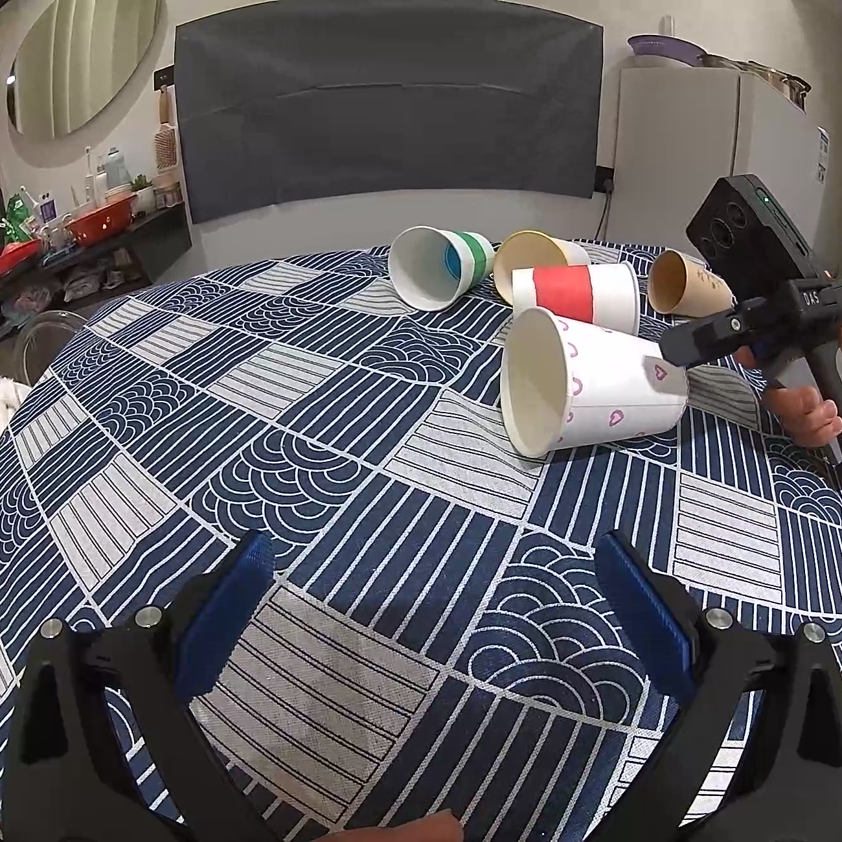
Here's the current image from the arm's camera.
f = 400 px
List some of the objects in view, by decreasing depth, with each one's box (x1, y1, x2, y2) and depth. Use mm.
1. green potted plant: [131, 174, 156, 215]; 699 mm
2. brown paper cup: [648, 250, 734, 318]; 348 mm
3. white paper cup: [388, 226, 494, 311]; 335 mm
4. white paper cup: [494, 231, 591, 304]; 317 mm
5. white paper cup: [512, 262, 641, 336]; 240 mm
6. white paper cup: [501, 308, 688, 458]; 163 mm

